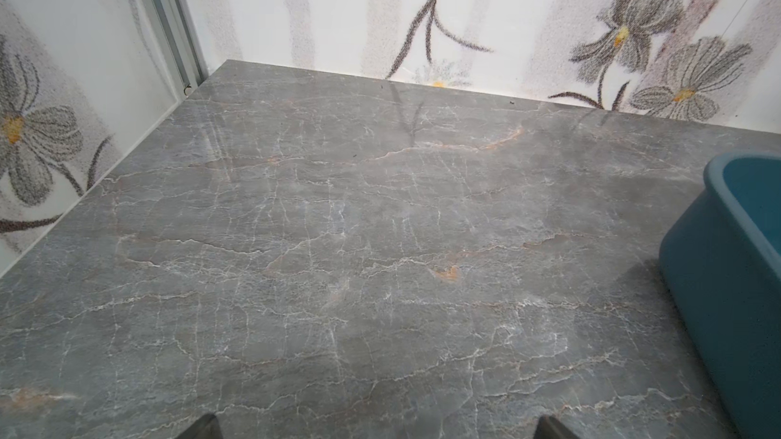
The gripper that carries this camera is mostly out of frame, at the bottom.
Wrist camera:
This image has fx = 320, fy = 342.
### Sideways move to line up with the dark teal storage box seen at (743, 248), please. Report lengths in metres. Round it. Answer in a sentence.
Measured left/right from the fingertips, the dark teal storage box seen at (743, 248) sits 0.20 m right.

